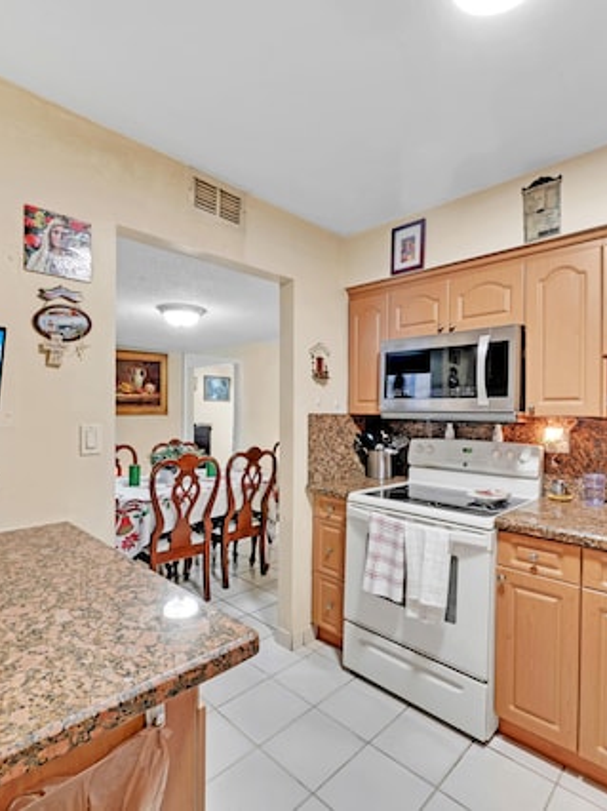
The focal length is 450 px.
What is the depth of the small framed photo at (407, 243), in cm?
239.1
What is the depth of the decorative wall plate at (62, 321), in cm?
154.2
